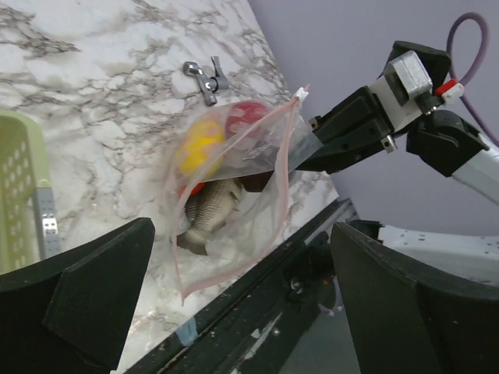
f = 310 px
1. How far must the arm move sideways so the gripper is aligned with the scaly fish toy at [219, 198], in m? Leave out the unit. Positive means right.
-0.038
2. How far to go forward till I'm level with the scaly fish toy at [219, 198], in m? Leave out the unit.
0.183
